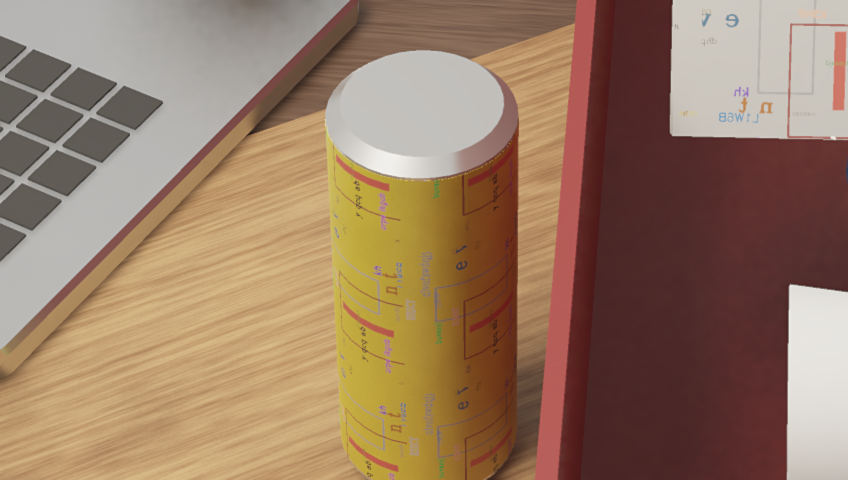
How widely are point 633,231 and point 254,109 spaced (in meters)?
0.136

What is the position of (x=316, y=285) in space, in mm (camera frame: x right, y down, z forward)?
(-34, 15, 993)

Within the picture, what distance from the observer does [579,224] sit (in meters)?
0.775

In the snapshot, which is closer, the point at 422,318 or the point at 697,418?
the point at 422,318

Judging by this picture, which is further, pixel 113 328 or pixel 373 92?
pixel 113 328

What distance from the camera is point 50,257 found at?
3.238ft

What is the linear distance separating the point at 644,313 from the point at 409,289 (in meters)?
0.136

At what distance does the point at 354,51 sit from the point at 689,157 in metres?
0.128

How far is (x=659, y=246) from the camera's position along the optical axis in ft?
3.279

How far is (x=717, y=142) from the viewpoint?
1.036 m

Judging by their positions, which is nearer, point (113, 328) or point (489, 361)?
point (489, 361)

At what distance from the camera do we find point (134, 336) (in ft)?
3.206

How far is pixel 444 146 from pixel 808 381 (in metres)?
0.137

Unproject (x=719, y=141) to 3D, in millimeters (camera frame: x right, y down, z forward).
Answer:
(98, -33, 1036)

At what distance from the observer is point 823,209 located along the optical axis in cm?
101.1

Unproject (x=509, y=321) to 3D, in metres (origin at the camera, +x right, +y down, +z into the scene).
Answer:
(0.025, 0.023, 0.892)

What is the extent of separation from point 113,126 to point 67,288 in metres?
0.076

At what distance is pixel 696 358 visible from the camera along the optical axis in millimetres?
962

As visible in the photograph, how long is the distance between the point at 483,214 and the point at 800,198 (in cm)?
19.5

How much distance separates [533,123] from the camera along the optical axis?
3.442 ft

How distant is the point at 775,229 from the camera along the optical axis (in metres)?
1.004
